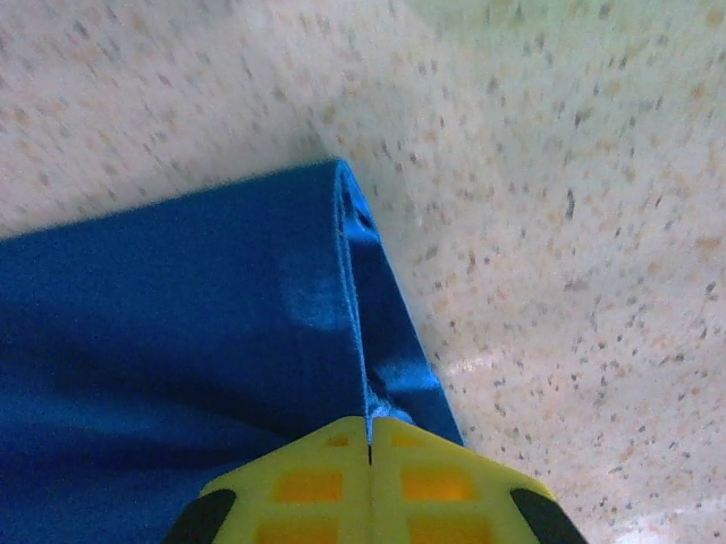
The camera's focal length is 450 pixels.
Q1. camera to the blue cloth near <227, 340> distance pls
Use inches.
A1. Close to 5.1 inches.

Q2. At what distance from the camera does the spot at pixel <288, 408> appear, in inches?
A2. Close to 5.2 inches.

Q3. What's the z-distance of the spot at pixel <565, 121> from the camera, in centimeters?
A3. Estimated at 12.1 centimeters.

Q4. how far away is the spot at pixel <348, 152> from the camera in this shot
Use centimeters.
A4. 12.2 centimeters, roughly.

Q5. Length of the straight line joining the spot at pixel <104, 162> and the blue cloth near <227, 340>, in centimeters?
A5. Just about 6.0 centimeters.

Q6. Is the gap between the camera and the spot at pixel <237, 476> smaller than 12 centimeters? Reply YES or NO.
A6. YES

